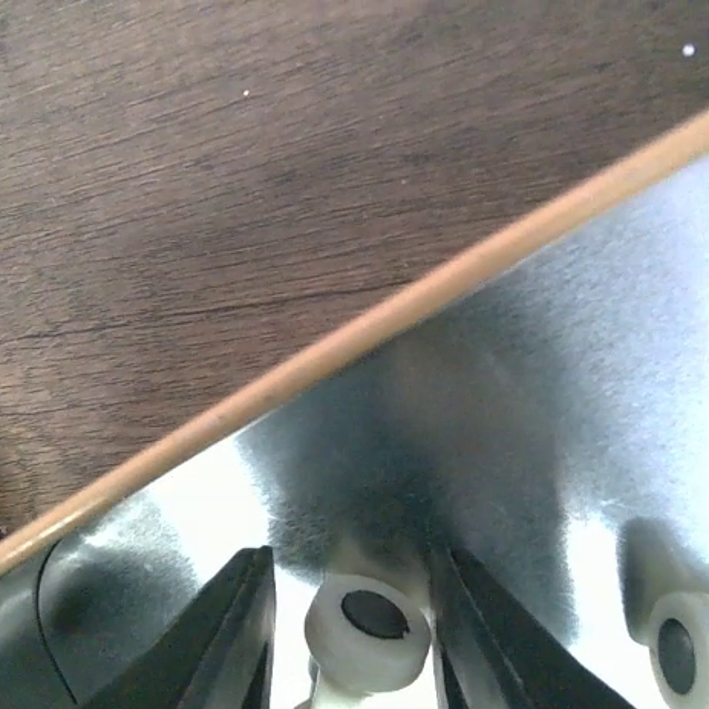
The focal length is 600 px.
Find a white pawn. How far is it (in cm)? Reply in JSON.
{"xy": [366, 634], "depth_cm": 9.0}
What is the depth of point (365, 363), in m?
0.100
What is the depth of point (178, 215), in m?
0.109
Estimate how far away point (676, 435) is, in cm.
9.0
